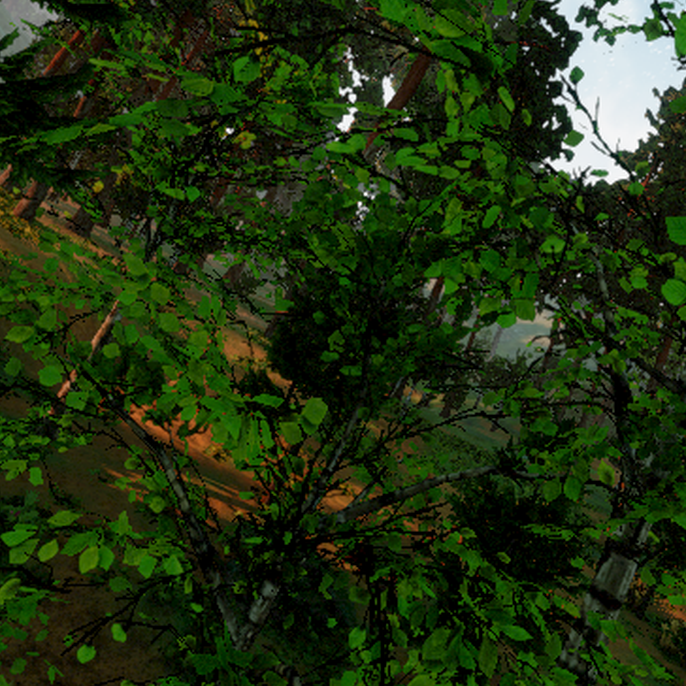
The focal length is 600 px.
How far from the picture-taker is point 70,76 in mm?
8863

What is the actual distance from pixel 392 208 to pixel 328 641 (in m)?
9.87

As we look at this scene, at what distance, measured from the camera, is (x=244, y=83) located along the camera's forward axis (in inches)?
577

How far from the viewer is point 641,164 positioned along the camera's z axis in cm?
635

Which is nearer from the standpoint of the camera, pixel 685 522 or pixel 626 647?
pixel 685 522

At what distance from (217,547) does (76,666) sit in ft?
18.5

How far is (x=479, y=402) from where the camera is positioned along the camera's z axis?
6483 centimetres

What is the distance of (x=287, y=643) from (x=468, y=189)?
943 cm

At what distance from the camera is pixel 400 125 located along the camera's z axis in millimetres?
3220

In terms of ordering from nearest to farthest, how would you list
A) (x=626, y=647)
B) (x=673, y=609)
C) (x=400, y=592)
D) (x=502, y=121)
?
1. (x=400, y=592)
2. (x=502, y=121)
3. (x=626, y=647)
4. (x=673, y=609)

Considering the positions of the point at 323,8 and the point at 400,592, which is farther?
the point at 323,8

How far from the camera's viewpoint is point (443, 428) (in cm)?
3962

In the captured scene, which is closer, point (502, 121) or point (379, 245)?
point (502, 121)

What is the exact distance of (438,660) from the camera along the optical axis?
10.6 feet

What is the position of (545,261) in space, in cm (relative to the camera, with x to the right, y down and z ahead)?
(198, -80, 555)

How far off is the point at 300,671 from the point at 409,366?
29.4 ft

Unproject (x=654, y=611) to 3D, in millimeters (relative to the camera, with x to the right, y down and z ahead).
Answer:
(12681, 10652, 24109)

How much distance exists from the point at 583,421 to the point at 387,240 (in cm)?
5111

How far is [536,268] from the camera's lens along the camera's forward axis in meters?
5.70

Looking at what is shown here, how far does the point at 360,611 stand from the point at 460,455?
19.6 meters

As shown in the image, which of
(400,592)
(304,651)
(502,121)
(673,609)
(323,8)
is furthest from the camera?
(323,8)

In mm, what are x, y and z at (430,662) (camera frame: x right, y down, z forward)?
(482, 1590, 3251)

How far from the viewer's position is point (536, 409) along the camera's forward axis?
460 cm
